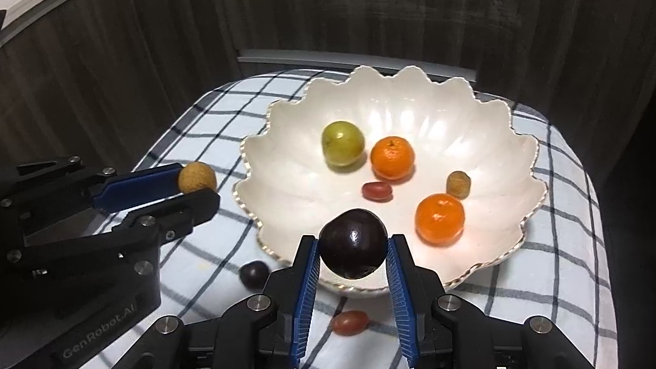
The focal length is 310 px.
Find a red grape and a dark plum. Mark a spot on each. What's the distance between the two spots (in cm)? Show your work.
Red grape: pixel (349, 322), depth: about 21.7 cm
Dark plum: pixel (353, 250), depth: about 11.1 cm
Difference in the image plane: about 9.2 cm
Depth difference = 21.7 - 11.1 = 10.6 cm
Straight-line distance = sqrt(difference in the image plane^2 + depth difference^2) = sqrt(9.2^2 + 10.6^2) = 14.0 cm
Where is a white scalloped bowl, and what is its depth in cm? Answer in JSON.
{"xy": [449, 116], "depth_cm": 35.7}
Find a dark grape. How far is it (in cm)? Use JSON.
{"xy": [253, 274], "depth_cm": 24.4}
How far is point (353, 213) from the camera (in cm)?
12.1
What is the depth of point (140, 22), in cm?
74.9
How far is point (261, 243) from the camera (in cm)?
21.0
